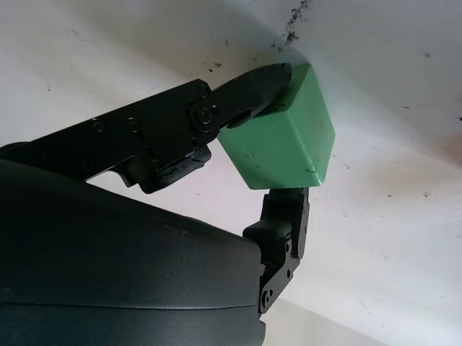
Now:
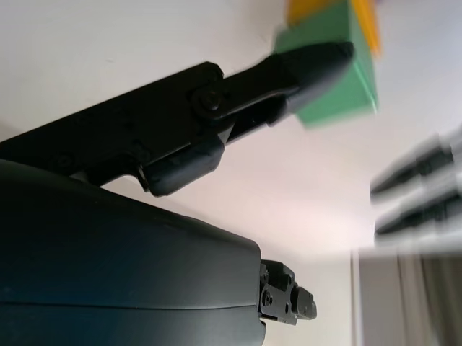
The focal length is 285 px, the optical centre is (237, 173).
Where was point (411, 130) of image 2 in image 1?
out of view
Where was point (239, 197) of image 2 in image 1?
[329, 297]
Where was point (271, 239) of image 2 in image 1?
[365, 331]
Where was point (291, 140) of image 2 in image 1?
[408, 270]
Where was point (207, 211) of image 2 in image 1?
[290, 299]
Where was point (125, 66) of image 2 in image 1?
[209, 197]
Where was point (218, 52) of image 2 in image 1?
[319, 197]
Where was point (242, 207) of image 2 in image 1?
[333, 304]
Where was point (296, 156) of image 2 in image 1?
[411, 282]
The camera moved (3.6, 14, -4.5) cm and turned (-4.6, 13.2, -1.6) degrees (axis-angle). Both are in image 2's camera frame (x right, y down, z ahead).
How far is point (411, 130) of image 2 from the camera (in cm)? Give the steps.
In image 1: out of view, so can't triangulate
Depth ≈ 35.5 cm
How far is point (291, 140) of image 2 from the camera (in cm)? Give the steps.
In image 1: (408, 270)
Lens distortion: small
Without the rotation = (408, 270) rotated by (4.6, -13.2, 1.6) degrees = (324, 240)
Shift in y = 240 − 140 = 100 px
Pixels from centre = 240 − 173 = 67 px
Depth = (focal length × move down − pixels from centre × move ahead) / shift = (285 × 14 − 67 × (-4.5)) / 100 = (3990 − (-301.5)) / 100 = 4291.5 / 100 = 42.9 cm
